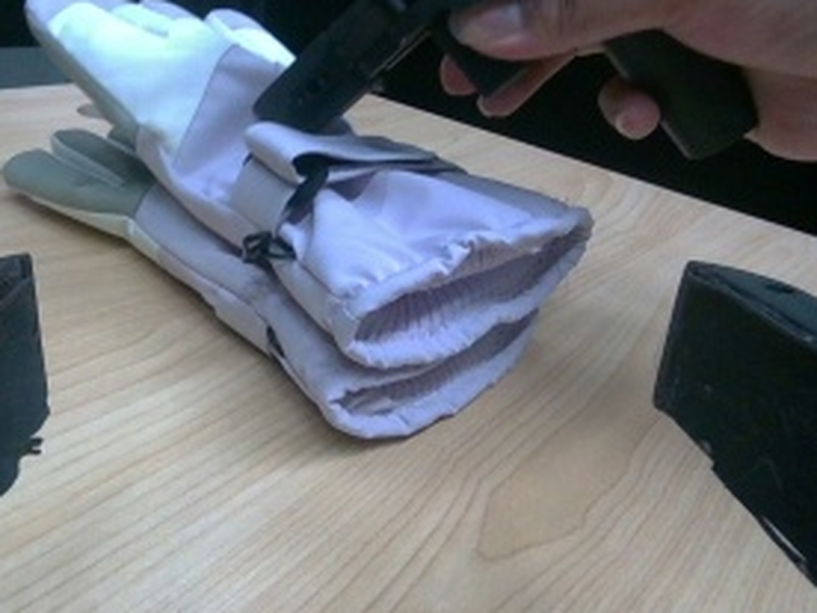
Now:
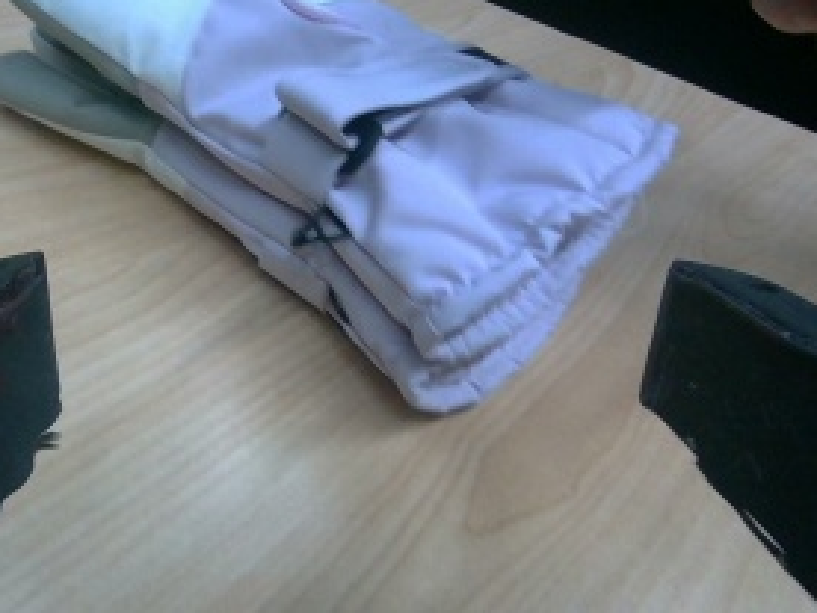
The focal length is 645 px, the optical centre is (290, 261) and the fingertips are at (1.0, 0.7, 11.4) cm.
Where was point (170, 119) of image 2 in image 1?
[158, 177]
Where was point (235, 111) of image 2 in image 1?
[221, 170]
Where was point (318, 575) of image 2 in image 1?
[337, 593]
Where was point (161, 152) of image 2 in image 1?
[142, 221]
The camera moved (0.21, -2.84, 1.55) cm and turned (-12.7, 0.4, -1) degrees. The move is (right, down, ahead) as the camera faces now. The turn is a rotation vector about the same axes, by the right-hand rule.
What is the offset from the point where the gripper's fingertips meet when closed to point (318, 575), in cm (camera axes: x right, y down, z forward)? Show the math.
Match in image 1: (337, 593)
Lens distortion: small
With the camera's turn undone = (337, 593) rotated by (12.7, -0.4, 1) degrees = (325, 429)
Shift in y = 429 − 575 = -146 px
Pixels from centre = 429 − 261 = 168 px
Depth = (focal length × move down − pixels from centre × move ahead) / shift = (645 × (-2.84) − 168 × 1.55) / (-146) = (-1831.8 − 260.4) / (-146) = -2092.2 / (-146) = 14.3 cm
Right of the camera = (x − centre x) × depth / focal length = (318 − 290) × 14.3 / 645 = 0.6 cm
Down from the camera = (y − centre y) × depth / focal length = (575 − 261) × 14.3 / 645 = 7.0 cm
Offset = (right, down, depth) − fingertips = (0.6, 7.0, 14.3) − (1.0, 0.7, 11.4) = (-0.4, 6.3, 2.9) cm
If I closed now, would that point be between the fingertips? no
